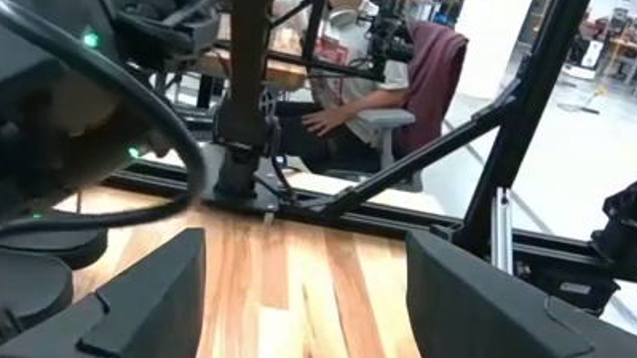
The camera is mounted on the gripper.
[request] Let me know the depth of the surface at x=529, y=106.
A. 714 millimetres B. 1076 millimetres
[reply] A
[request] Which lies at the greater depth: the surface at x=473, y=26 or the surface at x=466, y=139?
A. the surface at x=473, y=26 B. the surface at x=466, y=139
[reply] A
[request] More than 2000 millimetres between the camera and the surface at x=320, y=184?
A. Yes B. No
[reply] B
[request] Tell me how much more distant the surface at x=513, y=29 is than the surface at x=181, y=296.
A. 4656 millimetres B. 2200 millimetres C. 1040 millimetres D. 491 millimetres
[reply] A
